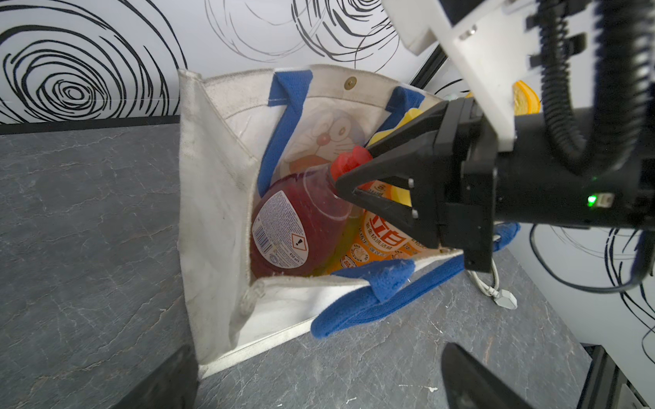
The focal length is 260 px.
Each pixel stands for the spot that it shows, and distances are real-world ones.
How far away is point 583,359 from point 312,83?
2.450 feet

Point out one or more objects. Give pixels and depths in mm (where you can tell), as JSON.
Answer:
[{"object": "red bottle", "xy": [295, 229]}, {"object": "orange bottles", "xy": [384, 240], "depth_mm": 276}]

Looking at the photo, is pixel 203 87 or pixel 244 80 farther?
pixel 244 80

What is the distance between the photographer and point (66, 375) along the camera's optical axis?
22.9 centimetres

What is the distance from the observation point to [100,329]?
255 mm

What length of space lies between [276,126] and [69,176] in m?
0.291

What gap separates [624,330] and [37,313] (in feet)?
3.156

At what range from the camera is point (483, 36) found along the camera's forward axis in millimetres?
118

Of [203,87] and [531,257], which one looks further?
[531,257]

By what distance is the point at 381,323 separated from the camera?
1.292 feet

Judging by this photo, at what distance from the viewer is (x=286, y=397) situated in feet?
0.971

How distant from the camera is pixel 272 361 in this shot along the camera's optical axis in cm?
30.7

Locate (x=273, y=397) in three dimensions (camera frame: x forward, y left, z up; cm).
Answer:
(29.0, 6.2, -20.5)

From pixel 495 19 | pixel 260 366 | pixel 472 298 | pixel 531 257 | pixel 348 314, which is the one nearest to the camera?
pixel 495 19

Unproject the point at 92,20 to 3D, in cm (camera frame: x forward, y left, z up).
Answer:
(31.0, 28.9, 21.2)

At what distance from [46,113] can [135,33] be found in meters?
0.163

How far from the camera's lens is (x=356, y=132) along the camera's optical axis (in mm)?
307

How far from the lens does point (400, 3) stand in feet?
0.402
